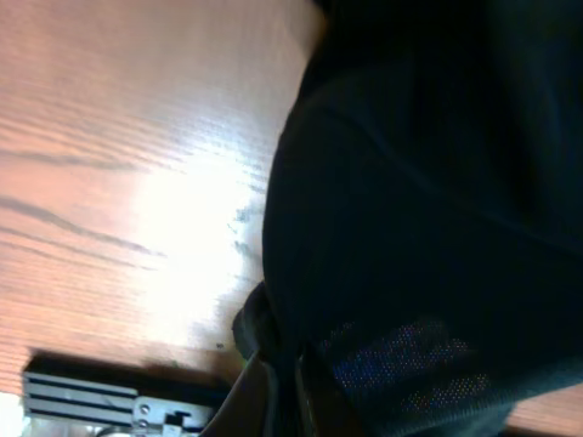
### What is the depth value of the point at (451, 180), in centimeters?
About 27.2 centimeters

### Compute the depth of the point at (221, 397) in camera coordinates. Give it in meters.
About 0.370 meters

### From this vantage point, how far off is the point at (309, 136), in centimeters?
About 26.5 centimeters

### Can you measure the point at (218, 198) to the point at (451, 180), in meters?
About 0.168 meters

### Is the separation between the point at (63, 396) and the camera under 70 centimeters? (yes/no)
Yes

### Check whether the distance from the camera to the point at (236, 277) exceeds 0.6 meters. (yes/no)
No

